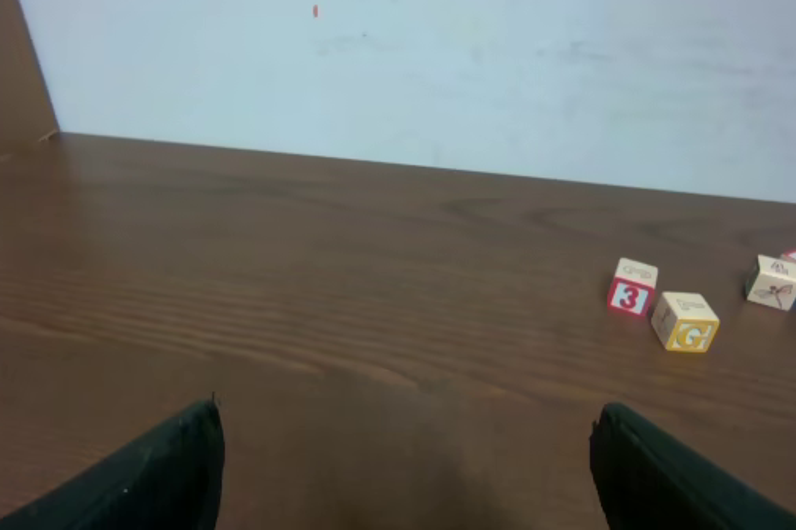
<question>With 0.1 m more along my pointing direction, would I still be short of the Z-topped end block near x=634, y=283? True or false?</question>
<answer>True</answer>
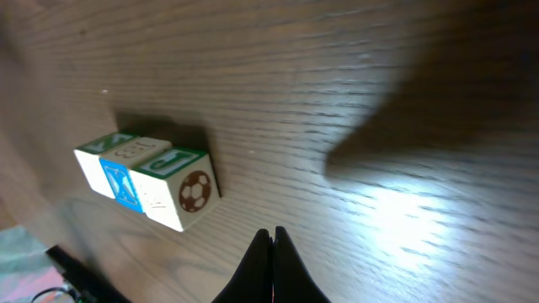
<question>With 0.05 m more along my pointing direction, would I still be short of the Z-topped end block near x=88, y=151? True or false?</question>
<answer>True</answer>
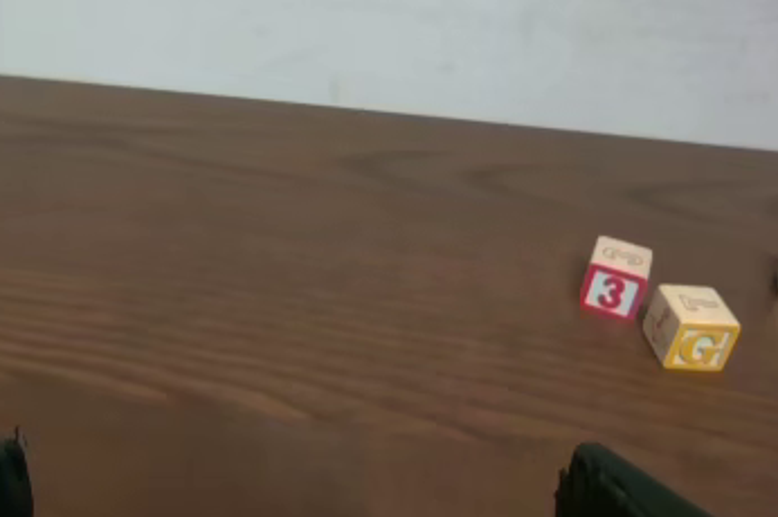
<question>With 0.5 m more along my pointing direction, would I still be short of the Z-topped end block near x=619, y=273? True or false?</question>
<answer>False</answer>
